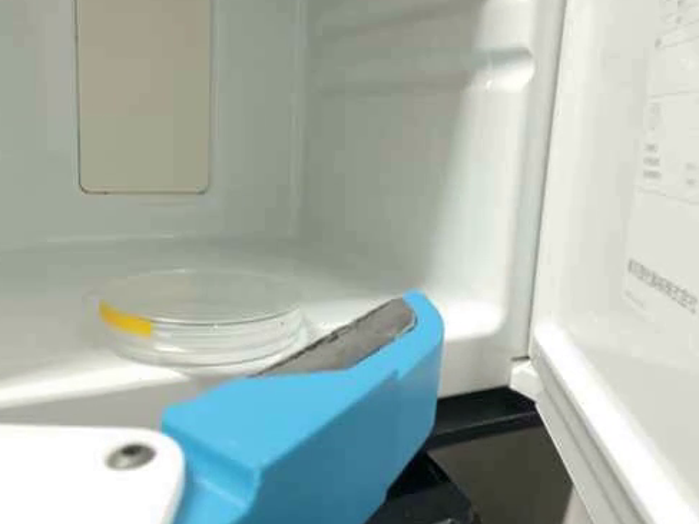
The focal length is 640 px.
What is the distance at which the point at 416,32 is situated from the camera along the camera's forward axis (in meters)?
0.374

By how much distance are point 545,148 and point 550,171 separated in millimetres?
12

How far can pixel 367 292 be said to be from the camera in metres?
0.370

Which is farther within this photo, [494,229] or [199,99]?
[199,99]

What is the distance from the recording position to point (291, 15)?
477mm

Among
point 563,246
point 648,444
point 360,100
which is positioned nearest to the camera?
point 648,444

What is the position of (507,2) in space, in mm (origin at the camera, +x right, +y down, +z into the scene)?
(76, -125, 308)

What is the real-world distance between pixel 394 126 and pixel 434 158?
1.87 inches

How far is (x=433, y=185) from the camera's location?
1.203 feet

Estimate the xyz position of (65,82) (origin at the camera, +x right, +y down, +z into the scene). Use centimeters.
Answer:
(-19.4, -12.2, 43.2)

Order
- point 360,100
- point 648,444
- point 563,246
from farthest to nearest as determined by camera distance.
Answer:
point 360,100 → point 563,246 → point 648,444

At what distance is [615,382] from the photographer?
0.813ft

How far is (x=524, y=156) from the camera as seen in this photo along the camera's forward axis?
1.021 ft

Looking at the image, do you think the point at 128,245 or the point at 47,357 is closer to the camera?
the point at 47,357

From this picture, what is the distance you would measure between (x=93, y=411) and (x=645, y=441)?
0.190 m

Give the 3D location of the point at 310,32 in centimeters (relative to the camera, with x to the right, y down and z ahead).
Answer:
(-3.0, -17.5, 48.3)

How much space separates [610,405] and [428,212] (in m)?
0.161

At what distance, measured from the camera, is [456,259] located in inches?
13.82

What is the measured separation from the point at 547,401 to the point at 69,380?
0.199 meters

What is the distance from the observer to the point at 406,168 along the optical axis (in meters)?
0.391

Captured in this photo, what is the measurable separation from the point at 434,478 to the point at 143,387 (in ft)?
0.496

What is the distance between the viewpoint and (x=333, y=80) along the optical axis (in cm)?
46.1

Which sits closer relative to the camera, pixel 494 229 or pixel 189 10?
pixel 494 229
